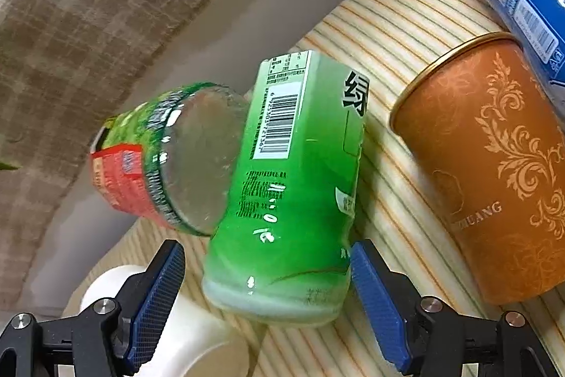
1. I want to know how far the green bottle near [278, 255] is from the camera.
Roughly 10.4 cm from the viewpoint.
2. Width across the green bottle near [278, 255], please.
The green bottle near [278, 255]: about 5.1 cm.
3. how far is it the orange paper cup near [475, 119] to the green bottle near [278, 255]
My estimate is 8.0 cm.
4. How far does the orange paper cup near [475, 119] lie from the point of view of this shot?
Maybe 7.9 cm.
